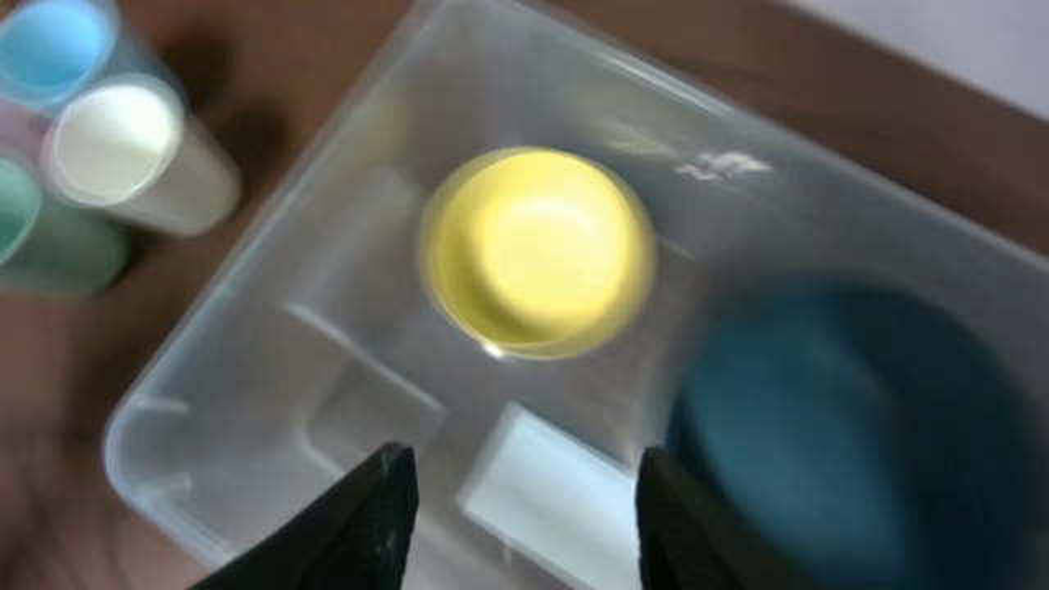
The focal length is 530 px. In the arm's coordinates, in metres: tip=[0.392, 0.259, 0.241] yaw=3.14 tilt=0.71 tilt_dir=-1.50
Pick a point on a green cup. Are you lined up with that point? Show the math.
Green cup: pixel (63, 248)
Going straight down, the gripper lands at: (545, 457)
Gap right in the image ≈ -0.305 m
Gap up in the image ≈ 0.125 m
Image right, in the arm's axes = (cos(yaw), sin(yaw)) = (cos(3.14), sin(3.14)) = (-1.000, 0.002)
Image up, in the arm's axes = (-sin(yaw), cos(yaw)) = (-0.002, -1.000)
Move = gap right × image right + gap up × image up = -0.305 × (-1.000, 0.002) + 0.125 × (-0.002, -1.000) = (0.305, -0.126) m
Target = tip + move = (0.392, 0.259) + (0.305, -0.126) = (0.697, 0.133) m
Length of the move = √(0.305² + (-0.126)²) = 0.330 m
Lined up (within 0.02 m)? 0.330 ≥ 0.02, so no
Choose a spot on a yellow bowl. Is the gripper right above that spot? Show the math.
Yellow bowl: pixel (536, 245)
Going straight down, the gripper lands at: (545, 457)
Gap right in the image ≈ -0.004 m
Gap up in the image ≈ 0.128 m
Image right, in the arm's axes = (cos(yaw), sin(yaw)) = (cos(3.14), sin(3.14)) = (-1.000, 0.002)
Image up, in the arm's axes = (-sin(yaw), cos(yaw)) = (-0.002, -1.000)
Move = gap right × image right + gap up × image up = -0.004 × (-1.000, 0.002) + 0.128 × (-0.002, -1.000) = (0.004, -0.128) m
Target = tip + move = (0.392, 0.259) + (0.004, -0.128) = (0.396, 0.131) m
Length of the move = √(0.004² + (-0.128)²) = 0.128 m
Lined up (within 0.02 m)? 0.128 ≥ 0.02, so no
